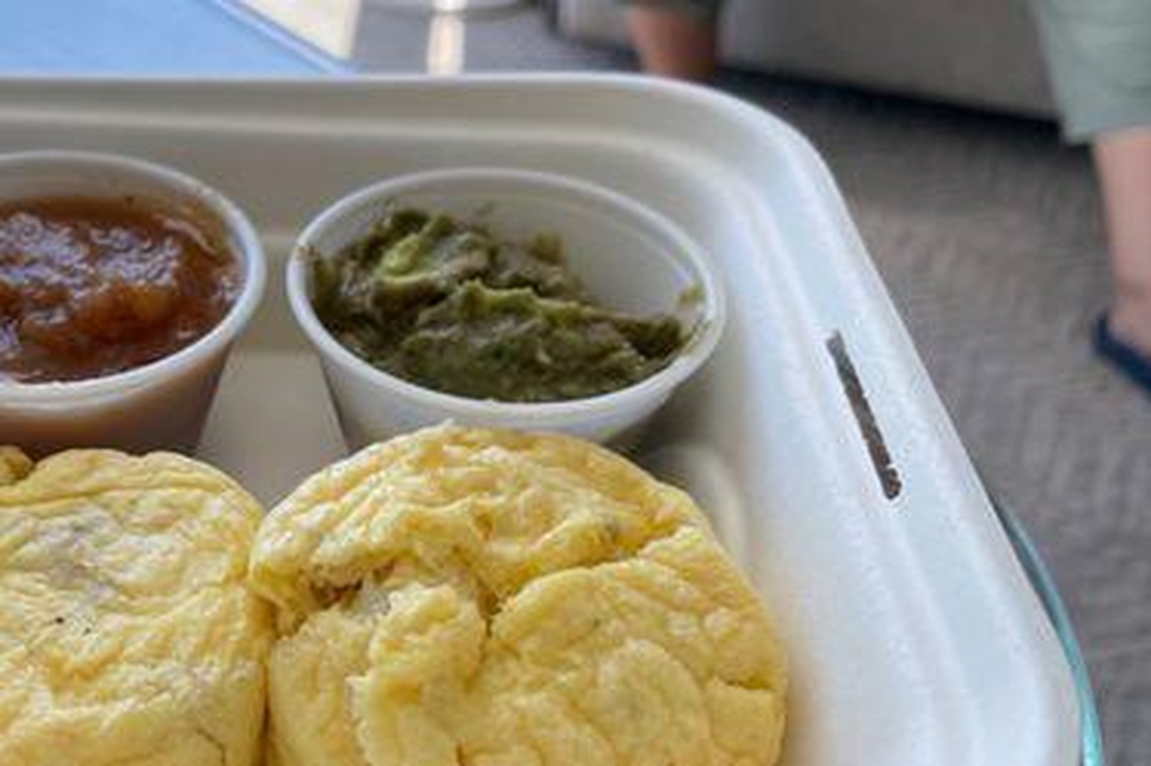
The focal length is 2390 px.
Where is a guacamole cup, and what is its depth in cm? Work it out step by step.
Position in the image: (518, 216)
Edges: (290, 306), (721, 287)
Span in the image = √((721 - 290)² + (306 - 287)²) = 431 px
Actual span ≈ 6.3 cm
Distance = focal length · actual span / span in the image = 2390 · 6.3 / 431 = 34.9 cm
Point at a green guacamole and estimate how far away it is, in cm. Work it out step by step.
Position in the image: (481, 315)
Edges: (315, 272), (669, 361)
Span in the image = √((669 - 315)² + (361 - 272)²) = 365 px
Actual span ≈ 5.1 cm
Distance = focal length · actual span / span in the image = 2390 · 5.1 / 365 = 33.4 cm
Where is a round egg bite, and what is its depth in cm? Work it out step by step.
Position in the image: (515, 659)
Edges: (256, 586), (780, 733)
Span in the image = √((780 - 256)² + (733 - 586)²) = 544 px
Actual span ≈ 6.5 cm
Distance = focal length · actual span / span in the image = 2390 · 6.5 / 544 = 28.6 cm
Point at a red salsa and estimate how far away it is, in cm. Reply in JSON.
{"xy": [50, 290], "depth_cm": 34.1}
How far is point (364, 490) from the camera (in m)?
0.30
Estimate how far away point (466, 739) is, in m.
0.28
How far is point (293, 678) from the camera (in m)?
0.29
